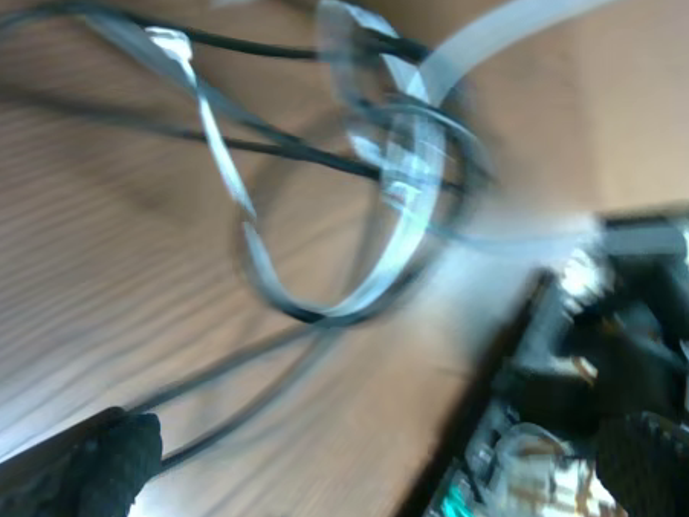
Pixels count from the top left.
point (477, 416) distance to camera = 41.9 centimeters
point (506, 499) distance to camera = 41.2 centimeters
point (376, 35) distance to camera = 38.0 centimeters
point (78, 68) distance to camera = 22.0 centimeters
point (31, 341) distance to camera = 20.1 centimeters
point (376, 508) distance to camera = 34.6 centimeters
